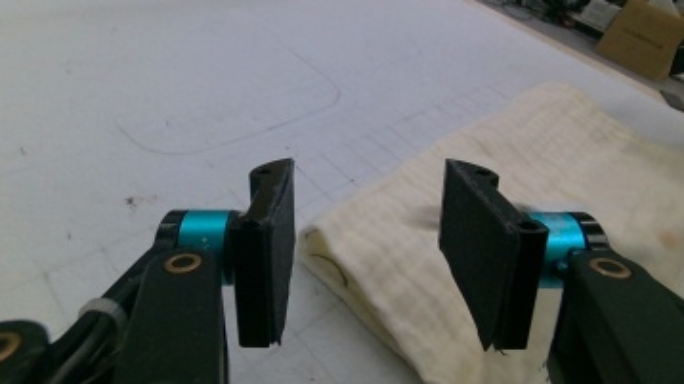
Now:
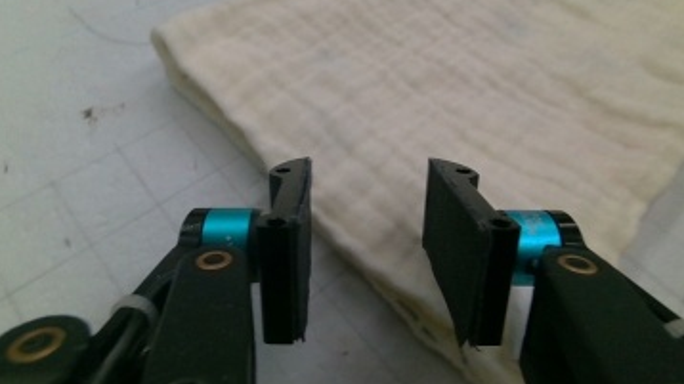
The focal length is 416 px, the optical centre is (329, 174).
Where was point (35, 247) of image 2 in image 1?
[89, 293]
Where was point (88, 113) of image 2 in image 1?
[130, 201]
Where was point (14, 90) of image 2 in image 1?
[75, 181]
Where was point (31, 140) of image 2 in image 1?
[87, 217]
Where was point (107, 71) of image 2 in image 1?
[145, 171]
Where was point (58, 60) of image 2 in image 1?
[108, 161]
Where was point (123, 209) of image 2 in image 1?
hidden
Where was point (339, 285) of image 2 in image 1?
[309, 332]
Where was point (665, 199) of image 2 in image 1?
hidden
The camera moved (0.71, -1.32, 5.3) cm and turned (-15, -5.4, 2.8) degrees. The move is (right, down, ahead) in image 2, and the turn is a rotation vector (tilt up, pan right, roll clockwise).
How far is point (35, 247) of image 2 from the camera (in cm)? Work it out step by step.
Match in image 1: (89, 293)
Lens distortion: small
With the camera's turn undone = (89, 293) rotated by (15, 5.4, -2.8) degrees = (150, 188)
Parallax in x = 150 − 35 = 115 px
Pixels from centre = 150 − 329 = -179 px
Depth = (focal length × move right − pixels from centre × move ahead) ÷ parallax = (416 × 0.71 − (-179) × 5.3) ÷ 115 = (295.36 − (-948.7)) ÷ 115 = 1244.06 ÷ 115 = 10.8 cm
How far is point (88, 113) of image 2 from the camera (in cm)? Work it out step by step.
Match in image 1: (130, 201)
Lens distortion: small
With the camera's turn undone = (130, 201) rotated by (15, 5.4, -2.8) degrees = (173, 101)
Parallax in x = 173 − 88 = 85 px
Pixels from centre = 173 − 329 = -156 px
Depth = (focal length × move right − pixels from centre × move ahead) ÷ parallax = (416 × 0.71 − (-156) × 5.3) ÷ 85 = (295.36 − (-826.8)) ÷ 85 = 1122.16 ÷ 85 = 13.2 cm
